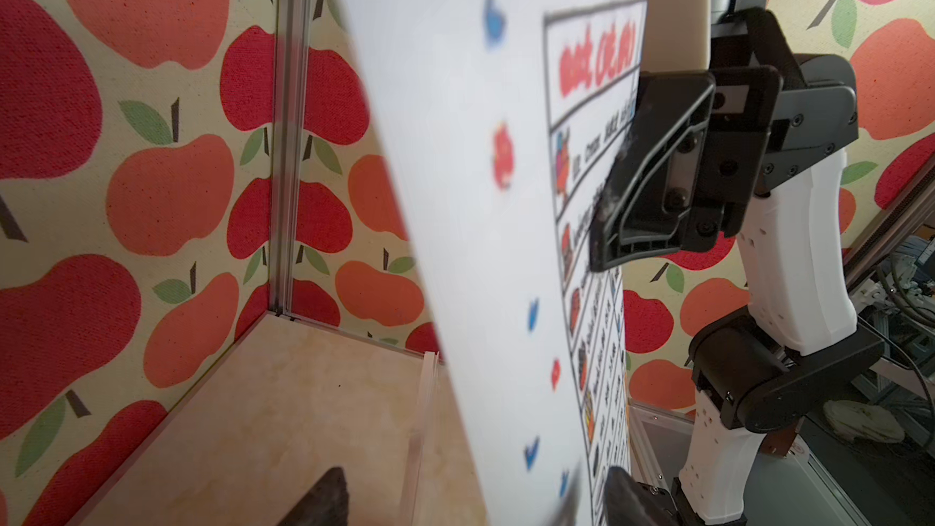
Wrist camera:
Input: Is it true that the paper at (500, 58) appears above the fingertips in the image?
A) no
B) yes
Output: B)
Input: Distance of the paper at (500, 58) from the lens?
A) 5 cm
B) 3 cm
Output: A)
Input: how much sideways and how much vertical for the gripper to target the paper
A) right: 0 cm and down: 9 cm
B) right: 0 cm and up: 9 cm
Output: B)
